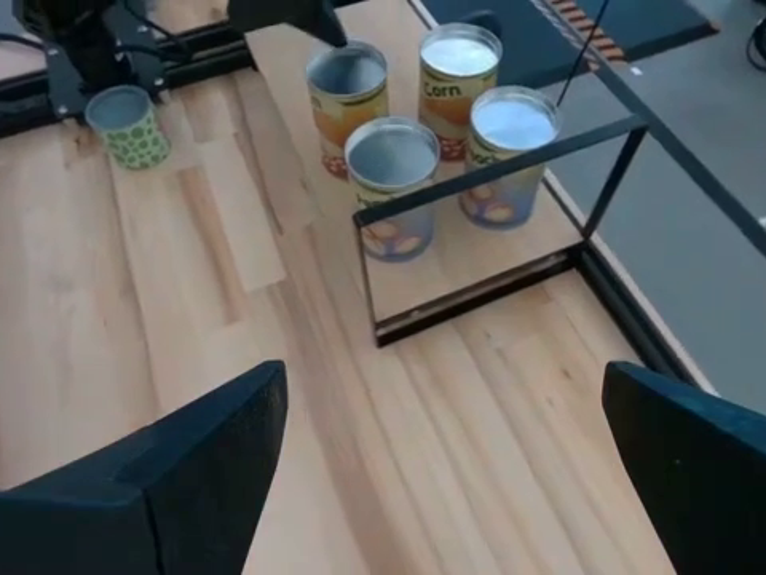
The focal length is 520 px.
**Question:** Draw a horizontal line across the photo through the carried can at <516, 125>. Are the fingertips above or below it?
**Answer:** below

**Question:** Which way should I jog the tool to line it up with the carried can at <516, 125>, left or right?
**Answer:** right

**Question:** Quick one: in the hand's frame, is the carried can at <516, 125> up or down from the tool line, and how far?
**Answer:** 3.6 cm up

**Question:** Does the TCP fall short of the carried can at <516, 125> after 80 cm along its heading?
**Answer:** nope

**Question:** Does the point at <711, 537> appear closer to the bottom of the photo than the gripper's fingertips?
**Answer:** yep

